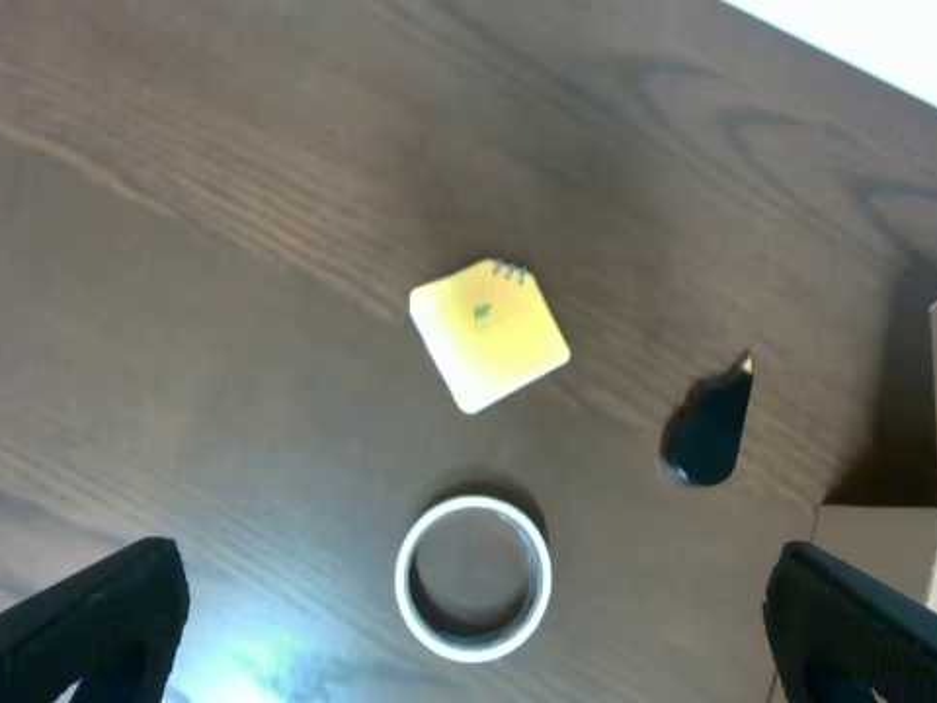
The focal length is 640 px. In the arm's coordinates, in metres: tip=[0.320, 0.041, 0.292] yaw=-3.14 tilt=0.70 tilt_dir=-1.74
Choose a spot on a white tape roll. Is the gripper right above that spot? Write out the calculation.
White tape roll: at (481, 647)
Going straight down, the gripper lands at: (396, 517)
Error right in the image: about 0.050 m
Error up in the image: about -0.071 m
Image right, in the arm's axes = (cos(yaw), sin(yaw)) = (cos(-3.14), sin(-3.14)) = (-1.000, -0.002)
Image up, in the arm's axes = (-sin(yaw), cos(yaw)) = (0.002, -1.000)
Move = error right * image right + error up * image up = 0.050 * (-1.000, -0.002) + (-0.071) * (0.002, -1.000) = (-0.050, 0.071) m
New position = tip + move = (0.320, 0.041) + (-0.050, 0.071) = (0.270, 0.112) m
Distance to move = sqrt((-0.050)^2 + 0.071^2) = 0.087 m
Lined up (within 0.02 m)? 0.087 >= 0.02, so no
